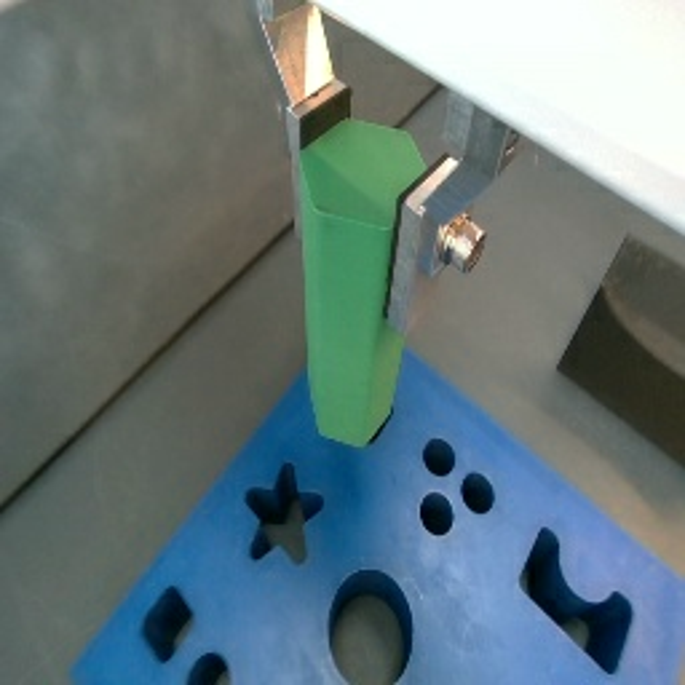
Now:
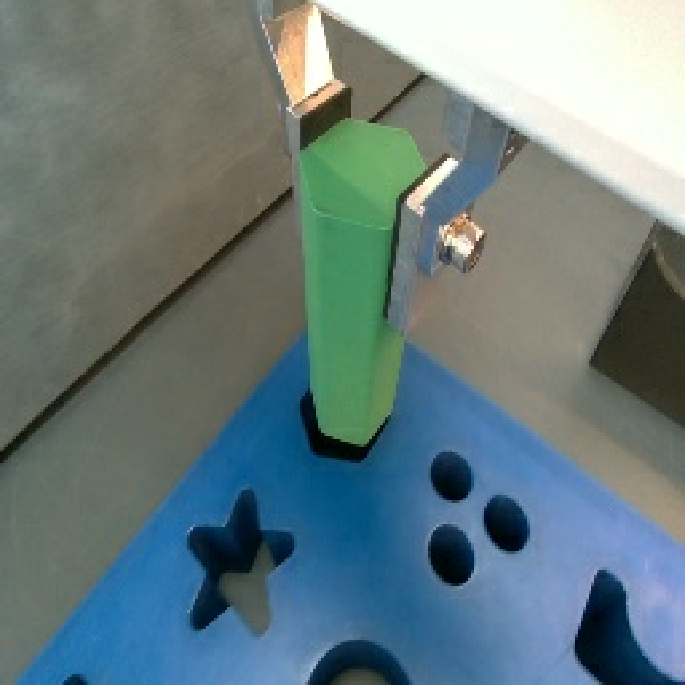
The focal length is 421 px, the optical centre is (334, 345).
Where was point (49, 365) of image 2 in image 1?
[118, 355]
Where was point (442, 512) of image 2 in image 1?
[431, 483]
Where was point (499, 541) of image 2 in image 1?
[471, 505]
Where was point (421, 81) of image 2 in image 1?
[427, 100]
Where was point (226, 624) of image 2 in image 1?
[276, 556]
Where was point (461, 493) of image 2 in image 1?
[445, 470]
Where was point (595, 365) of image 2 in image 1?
[561, 369]
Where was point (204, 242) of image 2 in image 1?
[239, 251]
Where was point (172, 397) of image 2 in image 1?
[217, 384]
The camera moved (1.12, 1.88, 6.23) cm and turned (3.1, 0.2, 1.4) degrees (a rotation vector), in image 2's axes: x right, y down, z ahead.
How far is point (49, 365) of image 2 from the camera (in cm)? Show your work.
Same point in image 1: (118, 355)
Lens distortion: small
Corrected for the turn = (118, 355) rotated by (-3.1, -0.2, -1.4) degrees = (116, 383)
Shift in x = 116 - 49 = 67 px
Pixels from centre = 116 - 334 = -218 px
Depth = (focal length · move right - pixels from centre · move ahead) / shift = (421 · 1.12 - (-218) · 6.23) / 67 = (471.52 - (-1358.14)) / 67 = 1829.66 / 67 = 27.3 cm
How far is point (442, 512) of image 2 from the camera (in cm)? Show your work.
Same point in image 1: (431, 483)
Lens distortion: small, but non-square pixels can throw off triangulation
Estimated depth ≈ 17.8 cm
